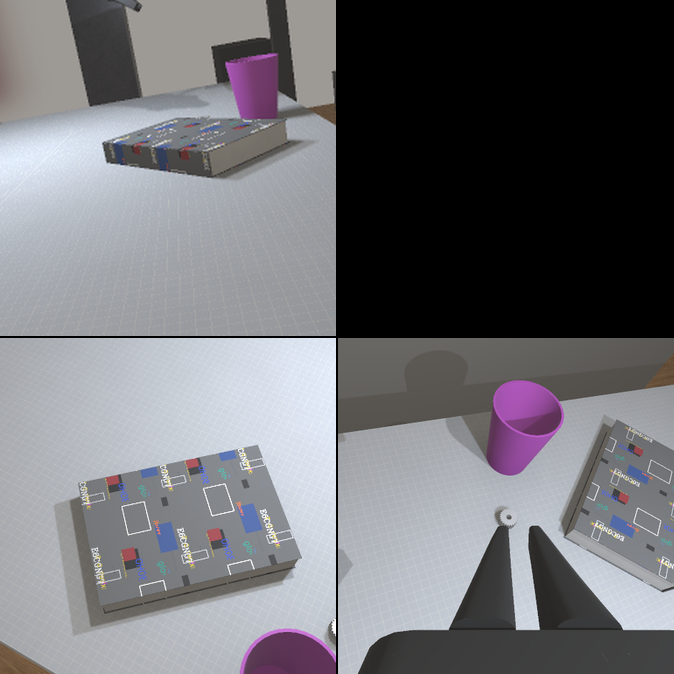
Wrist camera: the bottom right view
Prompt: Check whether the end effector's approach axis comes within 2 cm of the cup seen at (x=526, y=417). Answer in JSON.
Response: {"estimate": false}

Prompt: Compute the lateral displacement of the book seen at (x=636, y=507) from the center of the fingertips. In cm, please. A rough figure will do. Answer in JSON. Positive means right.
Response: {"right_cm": 18}

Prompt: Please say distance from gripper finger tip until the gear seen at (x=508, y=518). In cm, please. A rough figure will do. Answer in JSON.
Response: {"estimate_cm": 26}

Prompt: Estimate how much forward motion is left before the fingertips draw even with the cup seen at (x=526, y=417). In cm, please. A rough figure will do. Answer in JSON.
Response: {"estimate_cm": 31}

